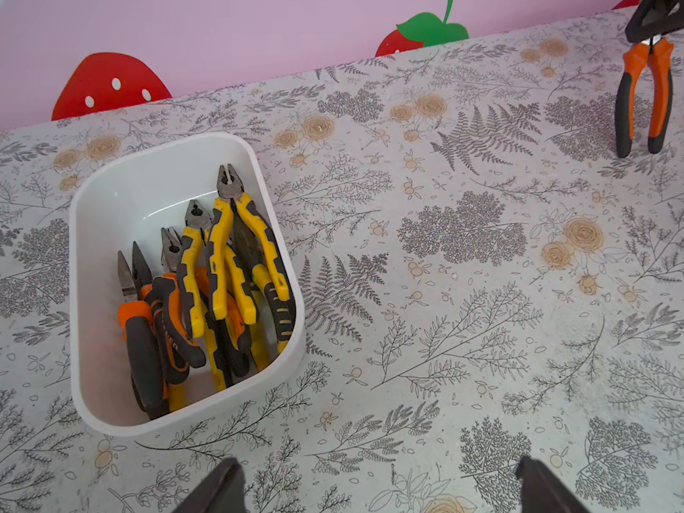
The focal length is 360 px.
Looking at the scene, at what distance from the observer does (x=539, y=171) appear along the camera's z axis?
38.0 centimetres

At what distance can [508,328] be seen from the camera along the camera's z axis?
304 millimetres

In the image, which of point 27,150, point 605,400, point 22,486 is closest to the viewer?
point 605,400

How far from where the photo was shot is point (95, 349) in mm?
292

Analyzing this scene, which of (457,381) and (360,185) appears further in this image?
(360,185)

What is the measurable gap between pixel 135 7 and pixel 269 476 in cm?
48.0

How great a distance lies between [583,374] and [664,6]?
1.037 ft

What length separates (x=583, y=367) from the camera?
0.28 metres

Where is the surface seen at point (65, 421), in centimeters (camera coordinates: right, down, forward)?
(-22.4, 12.8, 33.1)

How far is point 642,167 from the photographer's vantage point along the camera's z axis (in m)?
0.36

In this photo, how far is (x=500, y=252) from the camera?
1.117 ft

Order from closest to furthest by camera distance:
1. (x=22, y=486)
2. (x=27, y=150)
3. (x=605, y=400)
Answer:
(x=605, y=400) → (x=22, y=486) → (x=27, y=150)

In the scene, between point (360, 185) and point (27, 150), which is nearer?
point (360, 185)

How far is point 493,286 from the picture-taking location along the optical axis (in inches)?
12.78

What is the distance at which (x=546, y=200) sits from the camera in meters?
0.36

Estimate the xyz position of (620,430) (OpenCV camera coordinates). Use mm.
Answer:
(217, 127, 251)

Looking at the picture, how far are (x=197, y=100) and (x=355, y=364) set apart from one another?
40.6 centimetres

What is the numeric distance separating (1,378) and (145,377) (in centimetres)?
18.9

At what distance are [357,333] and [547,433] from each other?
17.2 cm

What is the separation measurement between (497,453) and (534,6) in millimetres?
573

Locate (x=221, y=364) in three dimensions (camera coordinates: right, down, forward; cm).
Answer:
(-9.6, 8.4, 31.3)

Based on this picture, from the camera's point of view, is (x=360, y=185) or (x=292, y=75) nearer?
(x=360, y=185)

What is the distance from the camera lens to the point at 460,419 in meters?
0.28
